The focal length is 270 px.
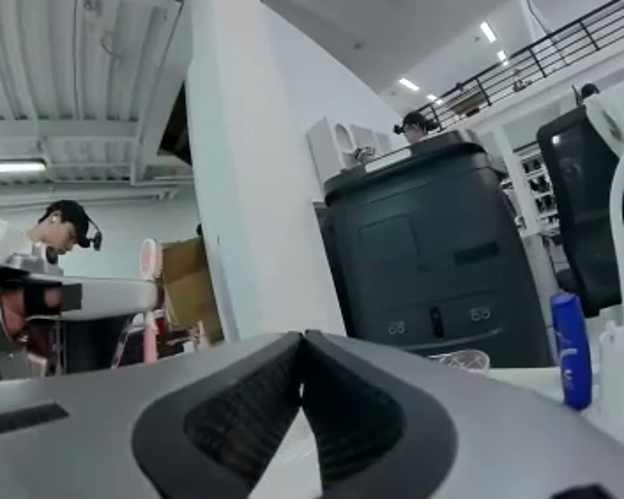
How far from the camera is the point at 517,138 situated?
13.094ft

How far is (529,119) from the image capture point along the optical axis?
3.769 meters

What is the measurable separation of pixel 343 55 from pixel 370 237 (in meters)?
6.072

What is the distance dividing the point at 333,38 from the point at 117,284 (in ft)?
20.172

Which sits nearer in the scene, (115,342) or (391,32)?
(115,342)

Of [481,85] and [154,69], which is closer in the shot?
[154,69]

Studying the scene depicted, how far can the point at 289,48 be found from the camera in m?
2.407

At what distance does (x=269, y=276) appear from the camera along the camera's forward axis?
674mm

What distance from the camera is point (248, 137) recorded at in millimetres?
700

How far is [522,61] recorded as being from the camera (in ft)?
11.656

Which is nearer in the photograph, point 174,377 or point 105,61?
point 174,377

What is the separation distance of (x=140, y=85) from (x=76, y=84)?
0.564 meters

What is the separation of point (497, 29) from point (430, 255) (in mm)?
6622

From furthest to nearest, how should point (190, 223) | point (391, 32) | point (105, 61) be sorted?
point (391, 32) > point (190, 223) > point (105, 61)

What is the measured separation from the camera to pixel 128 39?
1.340 m

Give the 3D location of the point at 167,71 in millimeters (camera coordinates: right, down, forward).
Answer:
(-1094, -1280, 1555)

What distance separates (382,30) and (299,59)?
3.554 metres

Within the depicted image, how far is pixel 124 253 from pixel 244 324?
3514 millimetres

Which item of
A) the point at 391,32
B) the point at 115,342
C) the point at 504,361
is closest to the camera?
the point at 115,342

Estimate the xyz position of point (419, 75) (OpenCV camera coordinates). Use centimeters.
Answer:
(266.0, -412.7, 532.4)

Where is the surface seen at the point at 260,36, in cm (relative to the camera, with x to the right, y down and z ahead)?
(-19.8, -79.6, 80.1)

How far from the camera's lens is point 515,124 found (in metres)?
3.965

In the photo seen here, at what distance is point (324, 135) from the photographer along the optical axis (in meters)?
2.069
